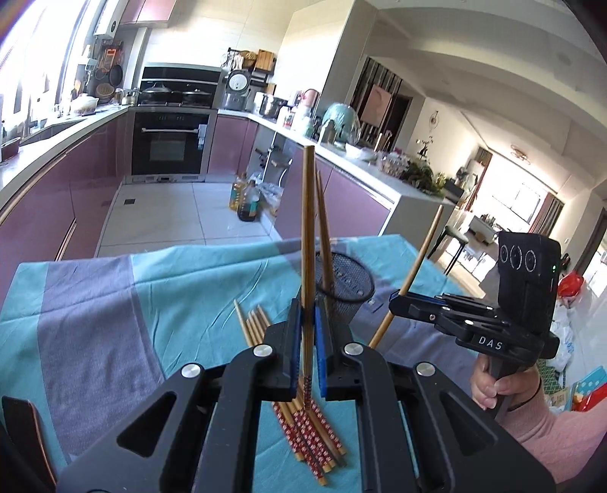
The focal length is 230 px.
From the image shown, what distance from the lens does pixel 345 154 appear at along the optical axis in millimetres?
1171

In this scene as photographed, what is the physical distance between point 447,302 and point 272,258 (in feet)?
0.911

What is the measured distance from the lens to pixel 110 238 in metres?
1.150

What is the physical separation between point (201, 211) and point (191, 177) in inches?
23.16

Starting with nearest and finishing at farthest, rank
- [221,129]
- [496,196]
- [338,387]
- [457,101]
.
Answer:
[338,387] < [221,129] < [457,101] < [496,196]

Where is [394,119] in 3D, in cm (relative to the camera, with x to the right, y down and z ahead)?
(154.1, -220.0, 345.1)

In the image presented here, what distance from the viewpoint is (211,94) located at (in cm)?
186.0

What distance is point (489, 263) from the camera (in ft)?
10.823

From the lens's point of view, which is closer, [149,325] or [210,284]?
[149,325]

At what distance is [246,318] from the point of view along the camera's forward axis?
28.2cm

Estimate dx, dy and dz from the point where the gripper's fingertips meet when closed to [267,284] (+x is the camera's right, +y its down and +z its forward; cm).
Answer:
(-5.7, 2.4, 21.4)

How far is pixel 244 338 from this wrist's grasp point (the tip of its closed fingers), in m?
0.165

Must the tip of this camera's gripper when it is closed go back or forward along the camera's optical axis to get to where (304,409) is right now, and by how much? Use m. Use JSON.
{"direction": "forward", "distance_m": 0.068}

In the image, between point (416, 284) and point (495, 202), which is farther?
point (495, 202)

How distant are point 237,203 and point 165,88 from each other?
4.619 ft

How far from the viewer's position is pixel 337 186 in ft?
3.498

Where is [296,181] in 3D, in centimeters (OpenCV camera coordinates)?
(-6.0, -39.7, 140.8)

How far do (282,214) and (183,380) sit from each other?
1542mm

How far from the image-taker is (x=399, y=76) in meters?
2.897

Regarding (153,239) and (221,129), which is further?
(221,129)

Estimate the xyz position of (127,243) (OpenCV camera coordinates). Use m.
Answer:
(-1.147, -0.014, 1.185)

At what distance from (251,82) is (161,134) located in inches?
45.93

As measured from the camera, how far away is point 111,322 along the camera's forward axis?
0.190m

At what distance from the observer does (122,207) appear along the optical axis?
4.720ft

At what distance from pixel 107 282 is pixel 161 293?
0.090 m

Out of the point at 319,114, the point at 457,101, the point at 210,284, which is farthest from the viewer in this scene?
the point at 457,101

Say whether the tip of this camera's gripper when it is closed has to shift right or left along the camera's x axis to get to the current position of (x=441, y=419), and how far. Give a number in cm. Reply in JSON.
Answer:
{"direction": "right", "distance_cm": 3.7}
